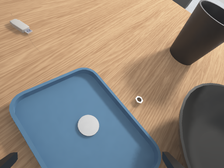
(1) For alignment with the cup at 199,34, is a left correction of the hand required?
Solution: nope
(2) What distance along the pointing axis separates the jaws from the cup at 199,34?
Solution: 141 mm
